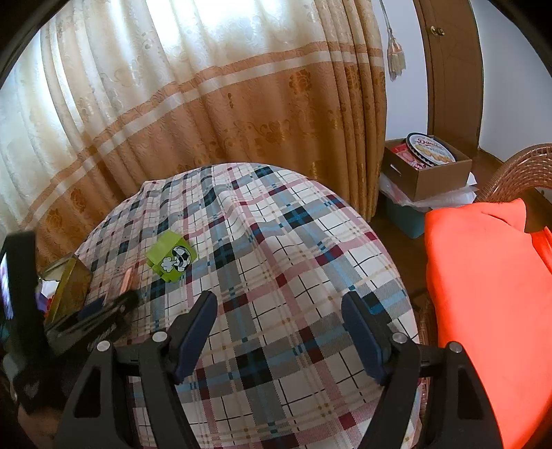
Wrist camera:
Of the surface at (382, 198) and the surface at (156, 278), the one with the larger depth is the surface at (382, 198).
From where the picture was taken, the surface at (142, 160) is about 44.7 cm away.
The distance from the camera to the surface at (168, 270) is 18.2 cm.
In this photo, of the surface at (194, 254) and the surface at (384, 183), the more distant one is the surface at (384, 183).
